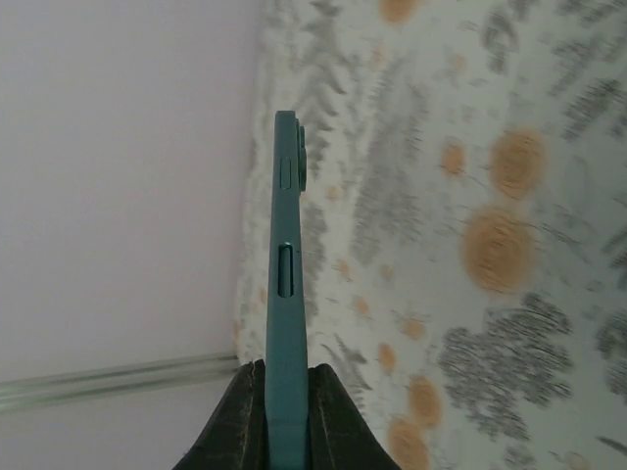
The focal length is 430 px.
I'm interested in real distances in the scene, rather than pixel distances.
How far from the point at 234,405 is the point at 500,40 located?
20.2 cm

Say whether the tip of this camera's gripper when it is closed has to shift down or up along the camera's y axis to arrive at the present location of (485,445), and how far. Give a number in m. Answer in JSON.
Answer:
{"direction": "down", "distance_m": 0.070}

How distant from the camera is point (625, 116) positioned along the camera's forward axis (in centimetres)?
15.7

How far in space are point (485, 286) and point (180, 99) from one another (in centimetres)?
41.1

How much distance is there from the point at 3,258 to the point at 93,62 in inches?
10.12

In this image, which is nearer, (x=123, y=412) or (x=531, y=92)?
(x=531, y=92)

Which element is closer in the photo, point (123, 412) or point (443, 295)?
point (443, 295)

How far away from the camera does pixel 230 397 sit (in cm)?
7.3

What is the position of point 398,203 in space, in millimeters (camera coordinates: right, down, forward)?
(52, -20, 272)

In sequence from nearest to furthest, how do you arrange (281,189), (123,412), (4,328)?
(281,189)
(4,328)
(123,412)

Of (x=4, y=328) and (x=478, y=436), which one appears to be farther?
(x=4, y=328)

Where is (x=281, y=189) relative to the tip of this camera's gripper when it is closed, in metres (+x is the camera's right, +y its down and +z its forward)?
(-0.004, -0.048, 0.034)

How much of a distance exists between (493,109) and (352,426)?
184 millimetres

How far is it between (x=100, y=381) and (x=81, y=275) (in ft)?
0.55

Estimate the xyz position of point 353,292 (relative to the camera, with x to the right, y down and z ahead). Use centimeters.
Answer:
(2.9, 4.3, 32.6)

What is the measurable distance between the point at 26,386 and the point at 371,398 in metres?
0.50

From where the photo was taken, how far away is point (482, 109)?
0.21m

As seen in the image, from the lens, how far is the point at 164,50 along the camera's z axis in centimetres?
46.0

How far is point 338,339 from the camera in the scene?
1.138 ft

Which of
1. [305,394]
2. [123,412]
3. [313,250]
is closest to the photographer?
[305,394]

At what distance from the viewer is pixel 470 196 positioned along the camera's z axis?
22.0cm

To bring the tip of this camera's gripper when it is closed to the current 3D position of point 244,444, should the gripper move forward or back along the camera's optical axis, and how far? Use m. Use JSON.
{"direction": "back", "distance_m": 0.036}

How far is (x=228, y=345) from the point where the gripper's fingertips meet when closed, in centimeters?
61.1

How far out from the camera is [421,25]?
24.7cm

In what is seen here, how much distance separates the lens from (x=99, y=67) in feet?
1.44

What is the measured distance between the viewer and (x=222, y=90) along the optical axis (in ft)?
1.66

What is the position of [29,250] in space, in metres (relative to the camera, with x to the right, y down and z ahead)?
(-0.345, 0.019, 0.485)
